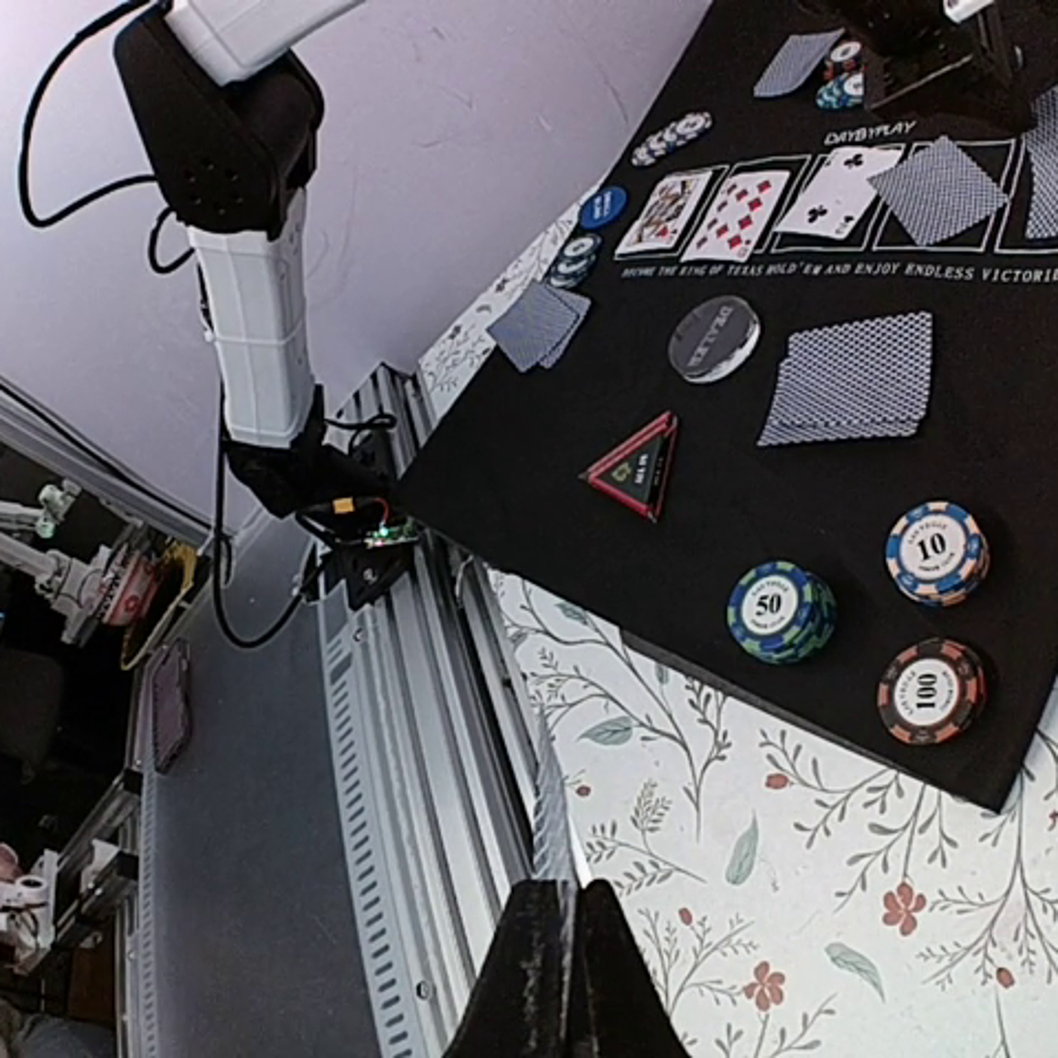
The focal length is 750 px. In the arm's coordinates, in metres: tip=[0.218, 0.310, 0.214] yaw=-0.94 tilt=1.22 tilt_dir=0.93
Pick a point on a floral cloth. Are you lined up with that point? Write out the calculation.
Floral cloth: pixel (823, 904)
Where the gripper would land, going straight down: (930, 940)
Gap right in the picture ~ -0.040 m
Gap up in the picture ~ 0.024 m
Picture right, in the arm's axes = (cos(yaw), sin(yaw)) = (cos(-0.94), sin(-0.94)) = (0.590, -0.808)
Picture up, in the arm's axes = (-sin(yaw), cos(yaw)) = (0.808, 0.590)
Move = gap right * picture right + gap up * picture up = -0.040 * (0.590, -0.808) + 0.024 * (0.808, 0.590) = (-0.004, 0.046) m
Target = tip + move = (0.218, 0.310) + (-0.004, 0.046) = (0.214, 0.356) m
Length of the move = sqrt((-0.004)**2 + 0.046**2) = 0.046 m
Lined up (within 0.02 m)? 0.046 >= 0.02, so no
